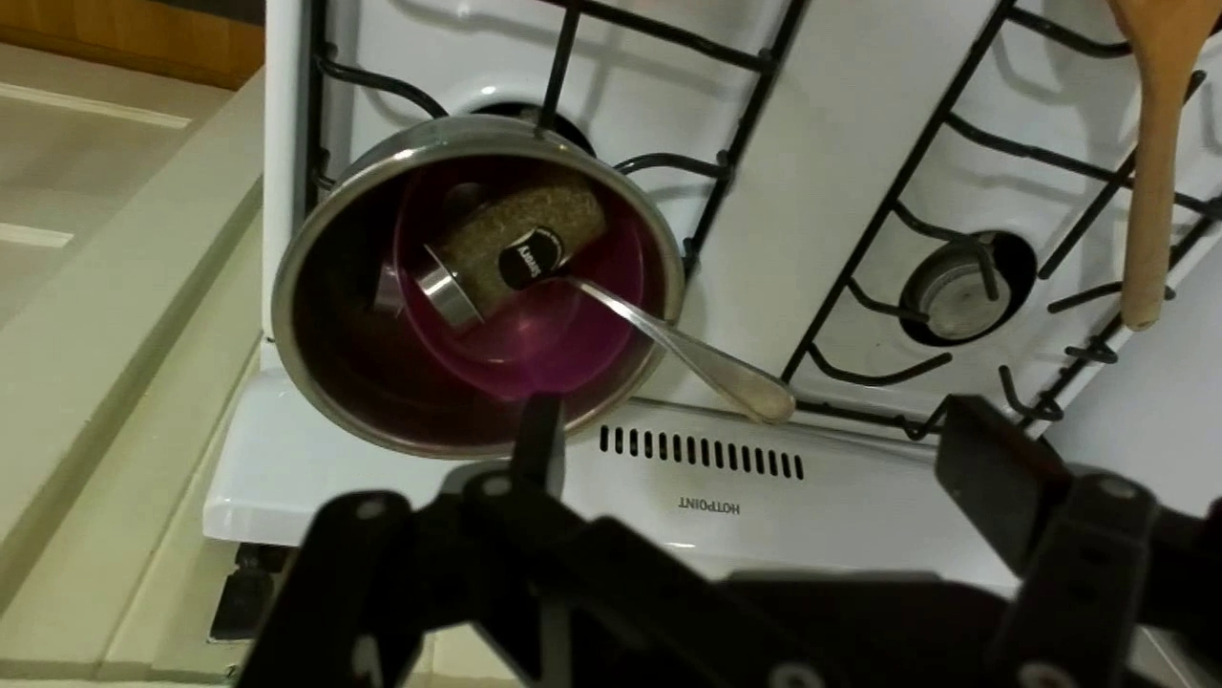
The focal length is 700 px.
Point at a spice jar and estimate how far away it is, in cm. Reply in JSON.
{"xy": [511, 242], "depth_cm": 30.5}
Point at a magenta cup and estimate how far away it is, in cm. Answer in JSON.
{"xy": [549, 340], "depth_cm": 35.9}
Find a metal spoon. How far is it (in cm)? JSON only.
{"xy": [748, 388], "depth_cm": 32.4}
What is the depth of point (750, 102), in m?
0.385
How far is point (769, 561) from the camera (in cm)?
46.3
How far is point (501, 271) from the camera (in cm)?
30.2
